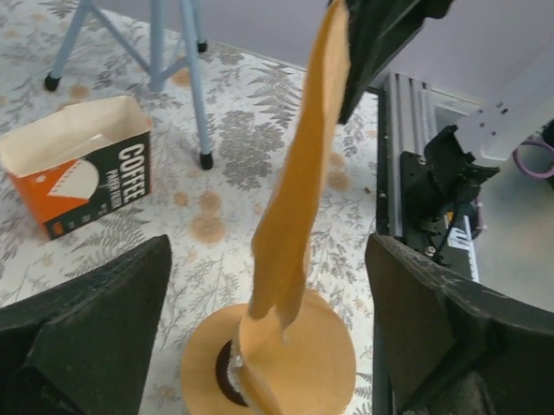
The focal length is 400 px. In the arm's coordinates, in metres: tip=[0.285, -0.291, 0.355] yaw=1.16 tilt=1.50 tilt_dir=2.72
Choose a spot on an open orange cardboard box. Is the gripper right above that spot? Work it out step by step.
Open orange cardboard box: pixel (76, 176)
Spot straight below the gripper: (205, 379)
Gap right in the image ≈ -0.153 m
Gap up in the image ≈ 0.183 m
Image right, in the arm's axes = (cos(yaw), sin(yaw)) = (cos(1.16), sin(1.16)) = (0.399, 0.917)
Image up, in the arm's axes = (-sin(yaw), cos(yaw)) = (-0.917, 0.399)
Move = gap right × image right + gap up × image up = -0.153 × (0.399, 0.917) + 0.183 × (-0.917, 0.399) = (-0.229, -0.067) m
New position = tip + move = (0.285, -0.291) + (-0.229, -0.067) = (0.056, -0.358) m
Length of the move = √((-0.229)² + (-0.067)²) = 0.239 m
Lined up (within 0.02 m)? 0.239 ≥ 0.02, so no
